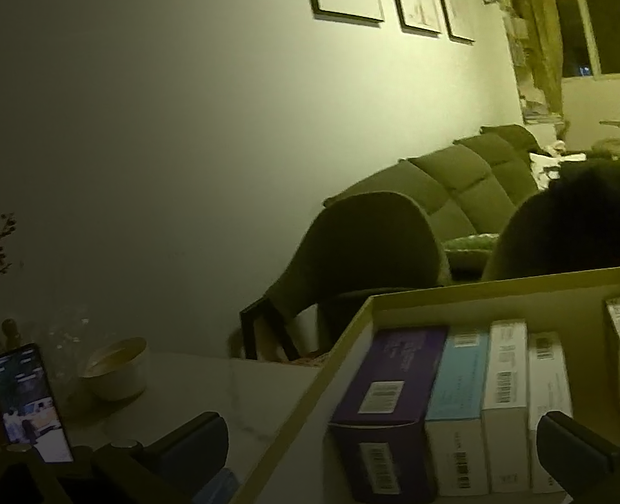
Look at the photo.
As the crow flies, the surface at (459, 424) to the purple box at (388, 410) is 50 millimeters.
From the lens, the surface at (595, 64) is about 3730 millimeters away.
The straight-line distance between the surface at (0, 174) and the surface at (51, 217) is 135 millimeters.
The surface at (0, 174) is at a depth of 743 millimeters.
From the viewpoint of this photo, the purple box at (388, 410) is 320 millimeters away.
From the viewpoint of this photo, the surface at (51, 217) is 827 millimeters away.
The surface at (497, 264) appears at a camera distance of 847 millimeters.
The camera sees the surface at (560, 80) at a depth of 3855 millimeters.
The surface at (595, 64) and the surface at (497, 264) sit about 4108 millimeters from each other.
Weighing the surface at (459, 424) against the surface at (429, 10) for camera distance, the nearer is the surface at (459, 424).
